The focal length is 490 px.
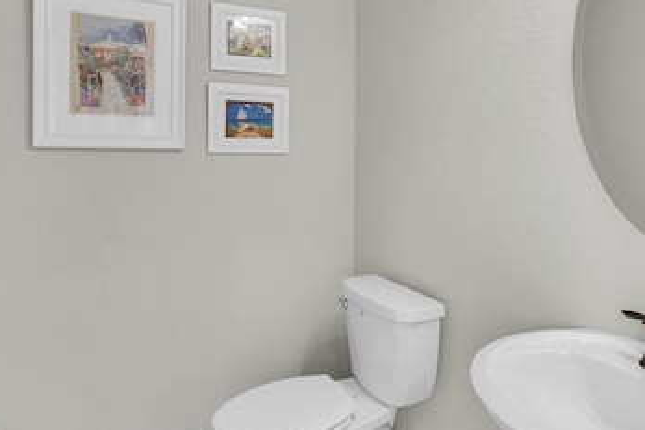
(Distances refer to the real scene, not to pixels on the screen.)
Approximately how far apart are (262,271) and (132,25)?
1063 mm

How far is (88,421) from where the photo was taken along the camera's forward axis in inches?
72.5

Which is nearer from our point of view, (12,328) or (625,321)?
(625,321)

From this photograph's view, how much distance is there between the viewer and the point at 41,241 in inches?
66.5

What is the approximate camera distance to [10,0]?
154 centimetres

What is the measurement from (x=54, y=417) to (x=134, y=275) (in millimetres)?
522

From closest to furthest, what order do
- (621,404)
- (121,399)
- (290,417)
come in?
(621,404) < (290,417) < (121,399)

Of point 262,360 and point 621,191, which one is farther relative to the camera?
point 262,360

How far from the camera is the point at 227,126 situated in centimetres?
191

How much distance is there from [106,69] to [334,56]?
93 centimetres

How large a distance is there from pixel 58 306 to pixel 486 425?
1.45m

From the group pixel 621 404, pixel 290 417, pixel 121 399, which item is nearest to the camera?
pixel 621 404

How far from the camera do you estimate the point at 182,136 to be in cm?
182

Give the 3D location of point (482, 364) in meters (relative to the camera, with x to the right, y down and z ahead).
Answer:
(0.33, 0.30, 1.05)

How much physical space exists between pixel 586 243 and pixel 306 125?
3.98 ft

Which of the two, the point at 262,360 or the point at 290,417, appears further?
the point at 262,360

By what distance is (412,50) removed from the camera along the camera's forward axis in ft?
5.89

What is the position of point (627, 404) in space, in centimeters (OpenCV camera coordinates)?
(62, 38, 104)

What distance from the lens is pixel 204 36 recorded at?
183 cm

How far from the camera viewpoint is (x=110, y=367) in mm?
1847

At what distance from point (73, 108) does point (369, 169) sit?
45.4 inches

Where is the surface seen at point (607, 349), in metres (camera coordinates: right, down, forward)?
(0.63, 0.29, 1.12)

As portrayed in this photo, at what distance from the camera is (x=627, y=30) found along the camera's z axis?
1086mm
